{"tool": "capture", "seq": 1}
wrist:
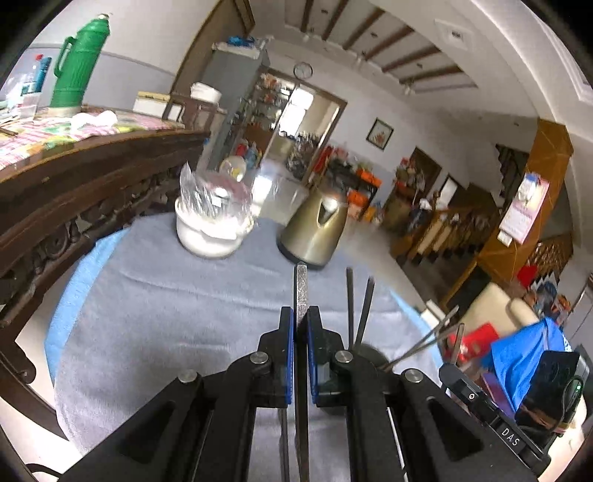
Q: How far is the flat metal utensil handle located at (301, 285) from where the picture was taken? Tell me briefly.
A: Roughly 0.4 ft from the viewpoint.
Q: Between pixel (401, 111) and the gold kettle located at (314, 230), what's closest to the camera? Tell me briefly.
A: The gold kettle located at (314, 230).
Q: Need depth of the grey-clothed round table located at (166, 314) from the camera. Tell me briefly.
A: Somewhere near 1.0 ft.
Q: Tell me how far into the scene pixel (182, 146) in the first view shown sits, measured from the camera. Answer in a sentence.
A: I'd estimate 1.9 ft.
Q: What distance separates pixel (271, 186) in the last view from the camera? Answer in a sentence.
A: Pixel (271, 186) in the last view sits about 11.3 ft away.
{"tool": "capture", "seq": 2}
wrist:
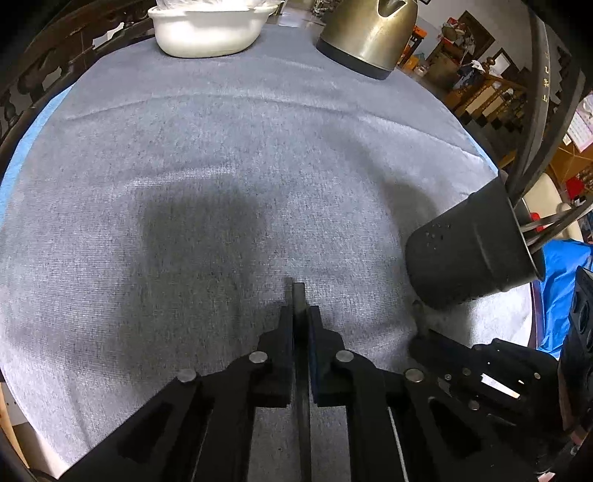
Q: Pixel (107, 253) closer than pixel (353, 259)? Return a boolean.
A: True
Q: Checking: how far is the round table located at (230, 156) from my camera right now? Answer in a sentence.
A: That's 0.5 ft.
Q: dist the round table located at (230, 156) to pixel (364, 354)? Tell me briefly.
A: Somewhere around 0.5 ft.
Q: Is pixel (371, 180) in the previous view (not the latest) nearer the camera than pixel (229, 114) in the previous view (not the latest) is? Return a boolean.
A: False
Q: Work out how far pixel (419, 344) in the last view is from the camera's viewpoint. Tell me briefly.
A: Depth: 0.5 ft.
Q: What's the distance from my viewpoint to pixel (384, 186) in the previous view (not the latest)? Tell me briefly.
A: Around 15.0 ft.
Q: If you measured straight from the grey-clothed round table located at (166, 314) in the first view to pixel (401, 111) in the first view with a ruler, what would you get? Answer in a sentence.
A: It comes to 17.1 ft.
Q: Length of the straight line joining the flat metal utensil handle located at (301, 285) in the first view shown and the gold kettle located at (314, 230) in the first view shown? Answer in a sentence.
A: I get 1.5 ft.
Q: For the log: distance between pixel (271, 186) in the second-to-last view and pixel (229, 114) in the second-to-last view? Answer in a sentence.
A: It's about 4.6 ft.
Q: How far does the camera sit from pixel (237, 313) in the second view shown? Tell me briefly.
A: About 0.4 ft.
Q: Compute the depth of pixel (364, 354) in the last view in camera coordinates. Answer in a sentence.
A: The depth is 0.4 ft.
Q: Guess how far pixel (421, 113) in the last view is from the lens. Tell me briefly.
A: Looks like 1.0 ft.
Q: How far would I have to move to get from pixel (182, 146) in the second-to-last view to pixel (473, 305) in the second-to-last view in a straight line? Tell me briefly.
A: roughly 7.2 ft
